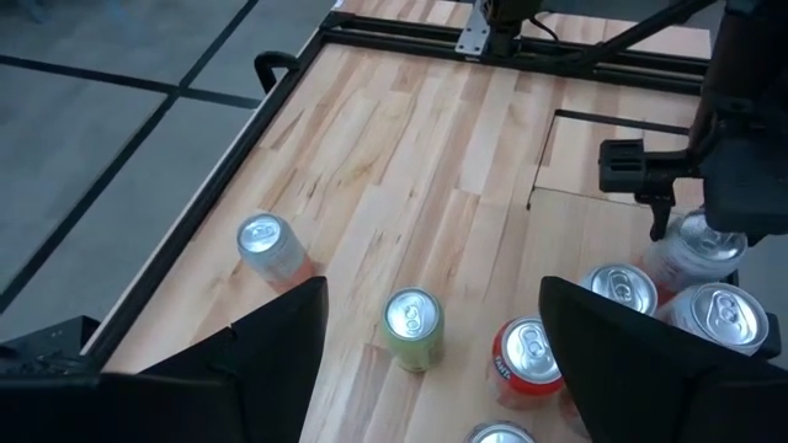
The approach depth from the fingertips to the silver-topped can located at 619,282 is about 212mm.
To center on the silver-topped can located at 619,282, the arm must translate right.
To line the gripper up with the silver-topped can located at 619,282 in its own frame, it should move 183mm to the right and 109mm down.
